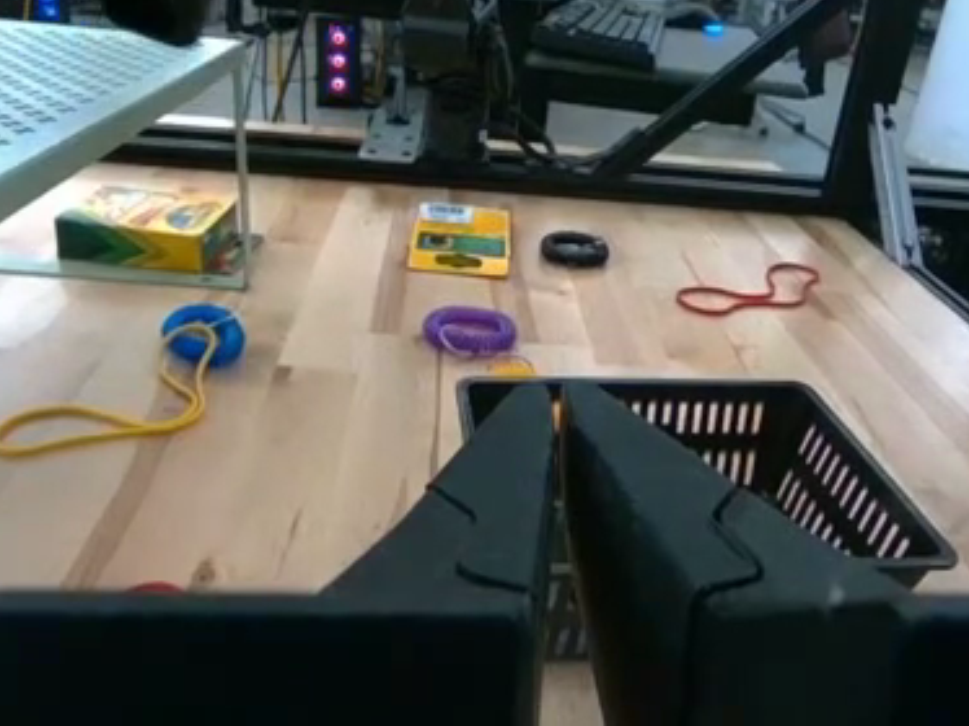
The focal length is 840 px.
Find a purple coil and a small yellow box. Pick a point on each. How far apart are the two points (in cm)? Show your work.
Purple coil: at (470, 333), depth ≈ 49.9 cm
Small yellow box: at (138, 229), depth ≈ 54.4 cm
Gap across the image ≈ 22.5 cm
Depth gap = 54.4 - 49.9 = 4.5 cm
Distance = √(gap across the image² + depth gap²) = √(22.5² + 4.5²) = 22.9 cm
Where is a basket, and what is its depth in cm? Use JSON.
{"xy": [765, 431], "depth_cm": 37.3}
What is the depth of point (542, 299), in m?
0.564
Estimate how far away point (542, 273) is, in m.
0.601
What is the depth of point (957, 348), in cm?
54.5
